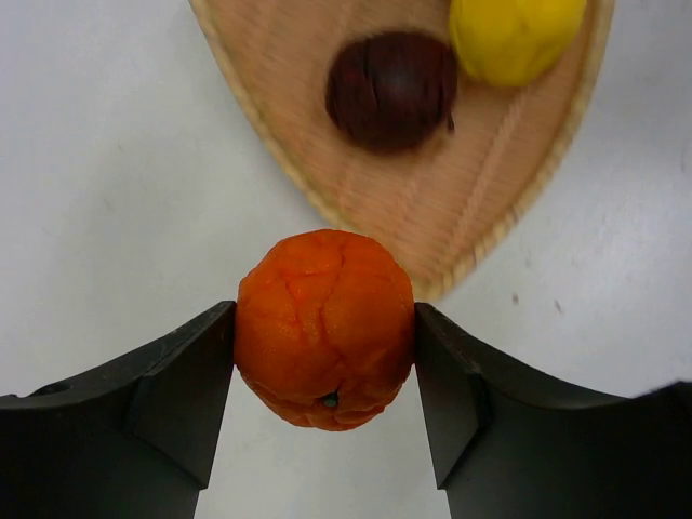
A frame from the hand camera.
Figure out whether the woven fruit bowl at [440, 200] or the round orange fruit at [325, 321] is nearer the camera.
The round orange fruit
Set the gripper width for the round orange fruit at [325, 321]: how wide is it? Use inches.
Around 2.1 inches
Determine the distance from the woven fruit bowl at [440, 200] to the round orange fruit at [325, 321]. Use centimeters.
Around 16.6 centimeters
